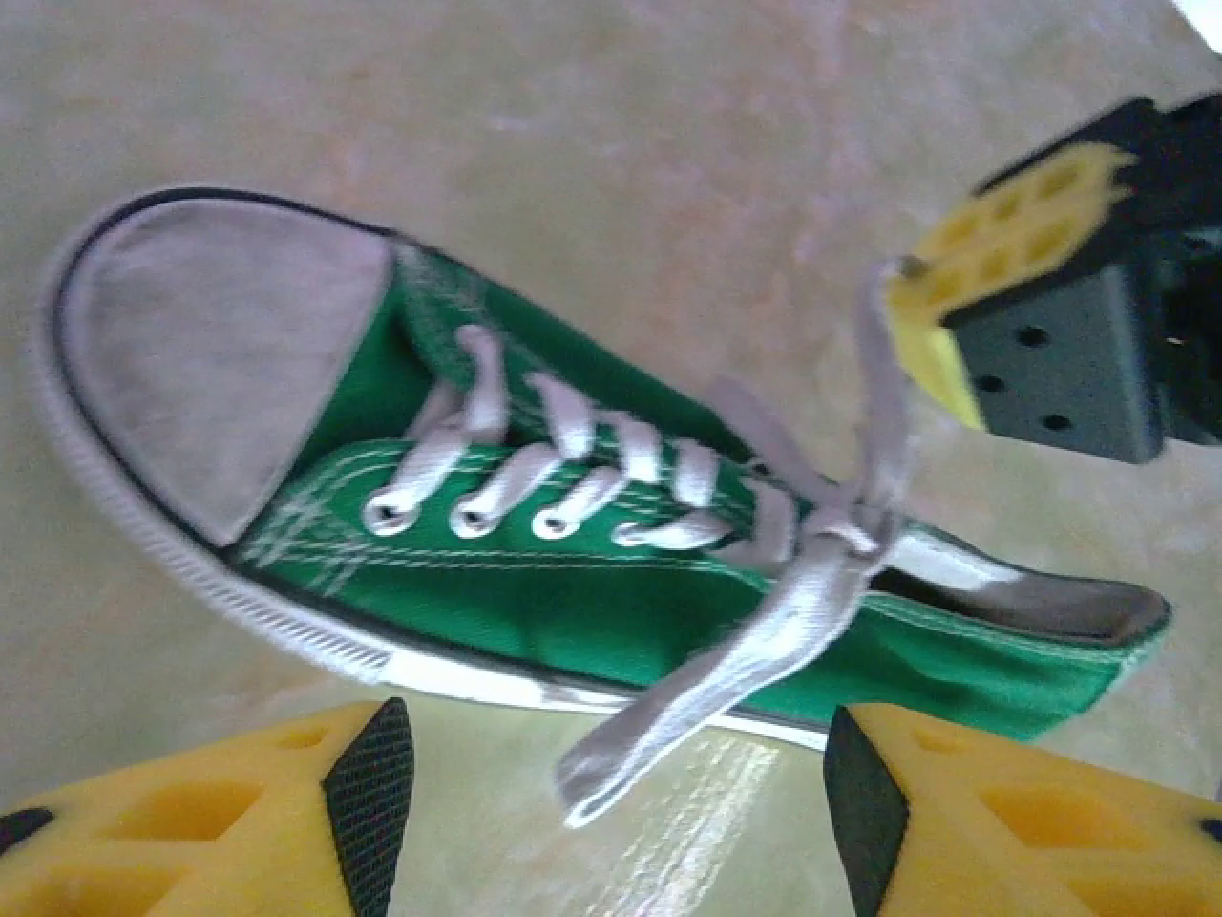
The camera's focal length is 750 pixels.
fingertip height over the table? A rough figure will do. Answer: 9 cm
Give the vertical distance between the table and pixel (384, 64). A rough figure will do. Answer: 0 cm
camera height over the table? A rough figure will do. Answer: 18 cm
